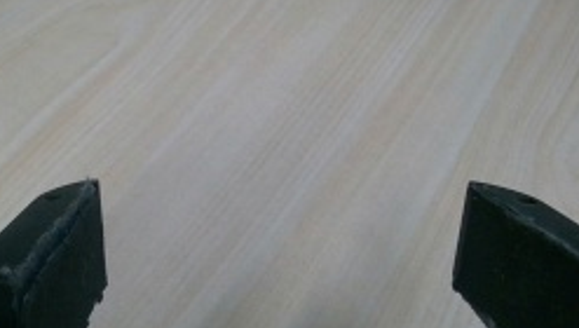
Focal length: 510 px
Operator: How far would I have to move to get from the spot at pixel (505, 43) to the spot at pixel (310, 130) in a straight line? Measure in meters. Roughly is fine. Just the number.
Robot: 0.08
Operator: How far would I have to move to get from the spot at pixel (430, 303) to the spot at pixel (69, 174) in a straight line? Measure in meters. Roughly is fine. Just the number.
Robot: 0.11
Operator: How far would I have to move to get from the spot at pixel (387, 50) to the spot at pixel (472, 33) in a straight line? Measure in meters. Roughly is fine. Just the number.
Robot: 0.03
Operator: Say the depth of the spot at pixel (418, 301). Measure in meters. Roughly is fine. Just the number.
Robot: 0.14
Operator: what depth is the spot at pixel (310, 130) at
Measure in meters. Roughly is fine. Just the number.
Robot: 0.17
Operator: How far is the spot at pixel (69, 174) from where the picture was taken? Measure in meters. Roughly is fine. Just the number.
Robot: 0.15
